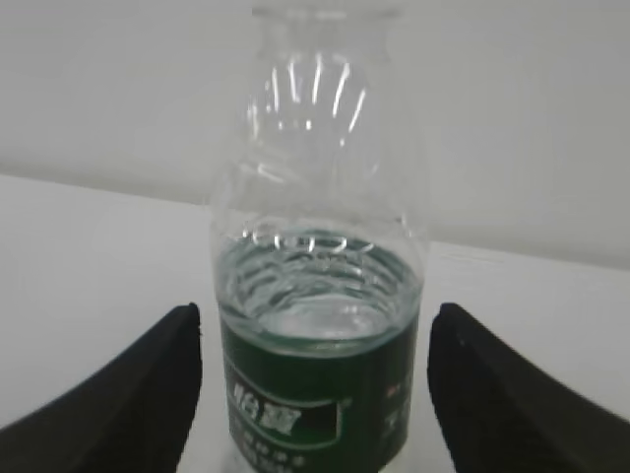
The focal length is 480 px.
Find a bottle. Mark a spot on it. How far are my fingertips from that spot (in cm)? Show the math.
Where the fingertips would meet: pixel (312, 320), depth ≈ 12.1 cm
Bottle: pixel (318, 204), depth ≈ 35.2 cm
Ahead = object depth - fingertip depth = 35.2 - 12.1 = 23.1 cm
Right of the fingertips ≈ 0.2 cm
Down from the fingertips ≈ -3.6 cm
Distance = √(ahead² + right² + down²) = √(23.1² + 0.2² + (-3.6)²) = 23.4 cm
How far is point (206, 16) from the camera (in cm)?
31.7
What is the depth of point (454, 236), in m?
0.350
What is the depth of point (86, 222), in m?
0.333
